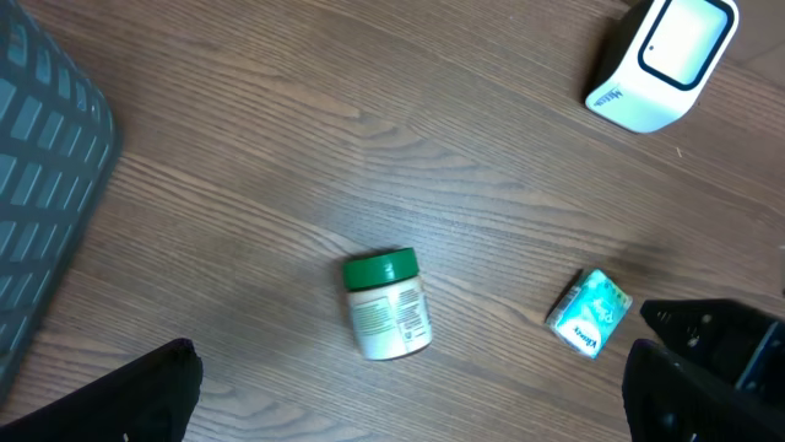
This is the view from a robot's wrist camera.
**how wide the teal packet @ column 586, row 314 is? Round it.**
7 cm.

